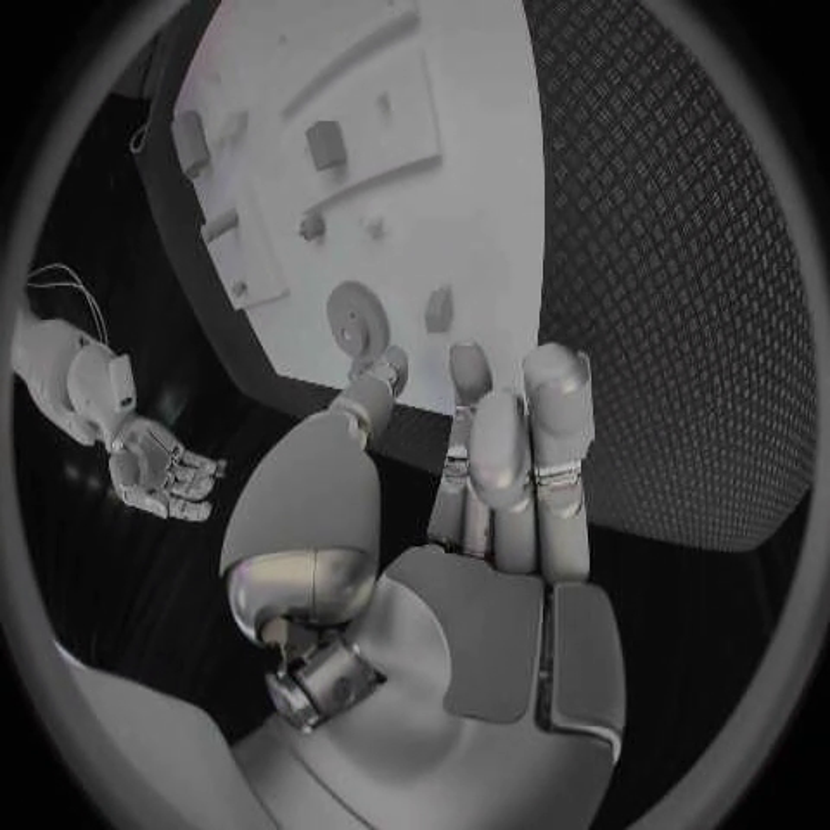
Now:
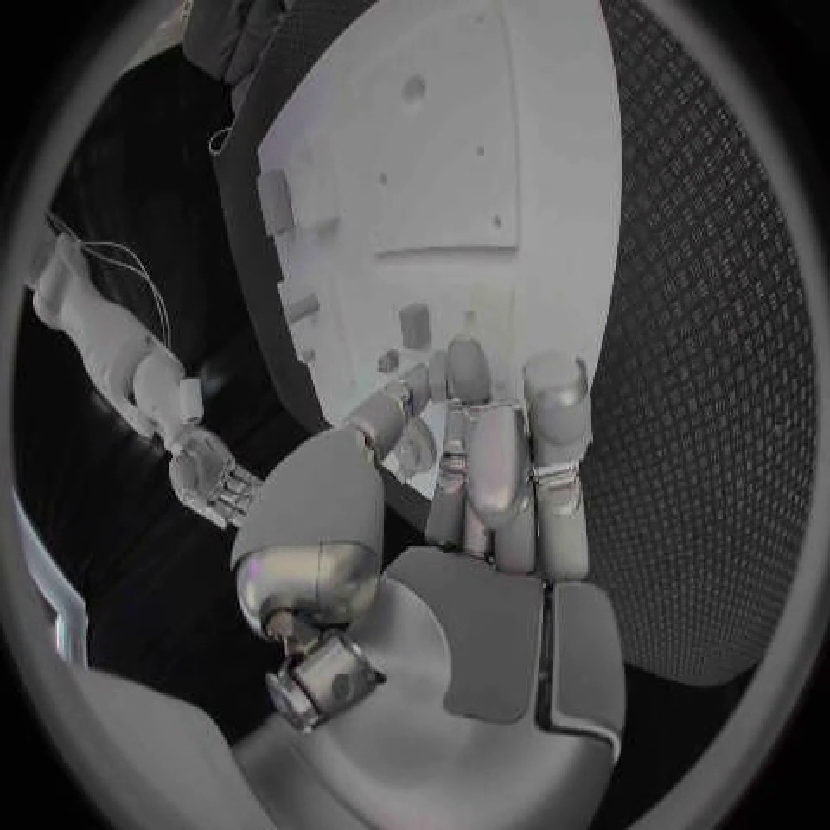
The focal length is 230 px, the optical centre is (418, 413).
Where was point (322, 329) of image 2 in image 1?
[248, 252]
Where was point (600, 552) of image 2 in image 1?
[616, 380]
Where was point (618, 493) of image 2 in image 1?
[618, 271]
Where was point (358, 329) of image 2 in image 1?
[279, 218]
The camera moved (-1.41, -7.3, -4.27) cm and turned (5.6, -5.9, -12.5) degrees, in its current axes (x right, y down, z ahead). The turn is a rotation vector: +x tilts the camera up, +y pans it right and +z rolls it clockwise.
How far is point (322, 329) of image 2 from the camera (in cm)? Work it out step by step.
Same point in image 1: (248, 252)
Lens distortion: too large to triangulate
Depth by eye: about 24.5 cm
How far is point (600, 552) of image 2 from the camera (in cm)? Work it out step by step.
Same point in image 1: (616, 380)
Lens distortion: too large to triangulate
Depth by eye: about 14.9 cm
